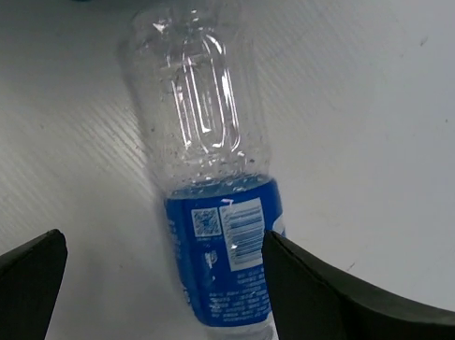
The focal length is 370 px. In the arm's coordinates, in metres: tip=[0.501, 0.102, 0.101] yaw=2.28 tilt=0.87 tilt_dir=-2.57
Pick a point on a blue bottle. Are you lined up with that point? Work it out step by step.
Blue bottle: at (194, 80)
Where the gripper would land, going straight down: (148, 220)
Error right in the image ≈ 0.028 m
Error up in the image ≈ 0.088 m
Image right, in the arm's axes = (cos(yaw), sin(yaw)) = (cos(2.28), sin(2.28)) = (-0.651, 0.759)
Image up, in the arm's axes = (-sin(yaw), cos(yaw)) = (-0.759, -0.651)
Move = error right * image right + error up * image up = 0.028 * (-0.651, 0.759) + 0.088 * (-0.759, -0.651) = (-0.085, -0.036) m
Goal = tip + move = (0.501, 0.102) + (-0.085, -0.036) = (0.416, 0.066) m
Distance to move = sqrt((-0.085)^2 + (-0.036)^2) = 0.092 m
Lined up (within 0.02 m)? 0.092 >= 0.02, so no
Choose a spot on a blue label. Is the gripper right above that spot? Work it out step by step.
Blue label: at (217, 227)
Where the gripper would land, going straight down: (148, 220)
Error right in the image ≈ 0.028 m
Error up in the image ≈ 0.002 m
Image right, in the arm's axes = (cos(yaw), sin(yaw)) = (cos(2.28), sin(2.28)) = (-0.651, 0.759)
Image up, in the arm's axes = (-sin(yaw), cos(yaw)) = (-0.759, -0.651)
Move = error right * image right + error up * image up = 0.028 * (-0.651, 0.759) + 0.002 * (-0.759, -0.651) = (-0.020, 0.020) m
Goal = tip + move = (0.501, 0.102) + (-0.020, 0.020) = (0.481, 0.122) m
Distance to move = sqrt((-0.020)^2 + 0.020^2) = 0.028 m
Lined up (within 0.02 m)? 0.028 >= 0.02, so no
